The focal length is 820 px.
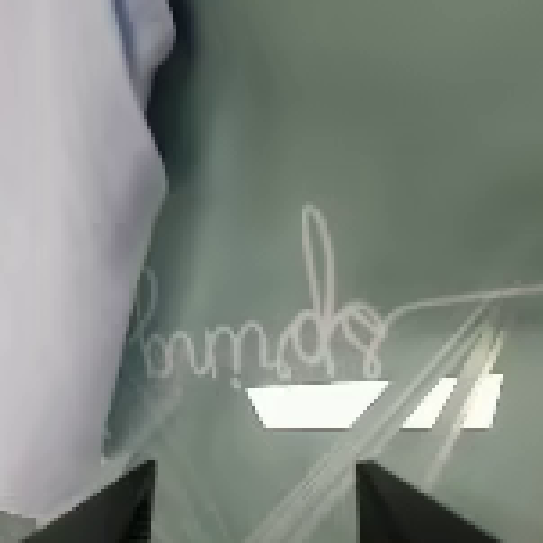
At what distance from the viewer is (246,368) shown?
0.785 ft

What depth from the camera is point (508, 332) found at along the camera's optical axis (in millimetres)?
177

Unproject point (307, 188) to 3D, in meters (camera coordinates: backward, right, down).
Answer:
(-0.191, 0.008, -0.019)

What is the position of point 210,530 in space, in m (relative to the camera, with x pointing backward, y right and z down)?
(-0.302, -0.023, 0.097)

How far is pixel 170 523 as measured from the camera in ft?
1.046

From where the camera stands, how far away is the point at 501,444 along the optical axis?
194 millimetres

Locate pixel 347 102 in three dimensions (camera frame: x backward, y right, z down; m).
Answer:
(-0.173, 0.015, -0.035)

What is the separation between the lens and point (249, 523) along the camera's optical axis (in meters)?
0.282

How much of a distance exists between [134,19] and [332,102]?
0.157 feet

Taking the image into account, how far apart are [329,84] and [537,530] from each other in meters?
0.118

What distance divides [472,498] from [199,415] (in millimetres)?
96

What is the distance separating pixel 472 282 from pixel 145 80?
0.087m

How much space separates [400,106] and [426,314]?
4.9cm

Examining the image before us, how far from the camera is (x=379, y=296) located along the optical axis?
0.638ft

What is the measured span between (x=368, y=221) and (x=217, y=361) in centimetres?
8.2

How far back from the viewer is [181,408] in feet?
0.892

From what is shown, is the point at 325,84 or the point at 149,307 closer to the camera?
the point at 325,84

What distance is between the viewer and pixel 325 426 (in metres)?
0.231

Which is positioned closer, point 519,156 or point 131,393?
point 519,156

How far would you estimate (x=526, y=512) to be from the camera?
0.655ft

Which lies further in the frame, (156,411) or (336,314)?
(156,411)
